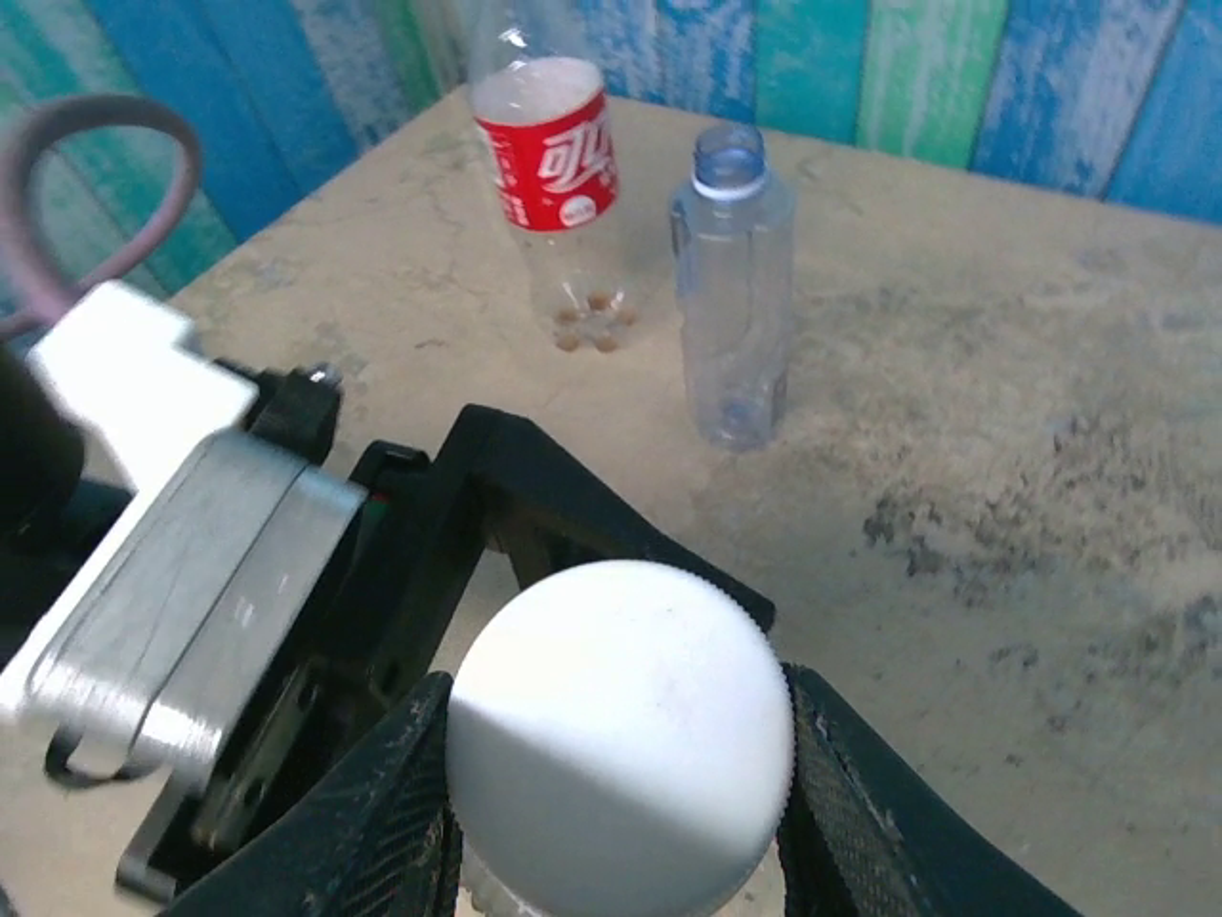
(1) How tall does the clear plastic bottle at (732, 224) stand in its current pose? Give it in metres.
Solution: 0.180 metres
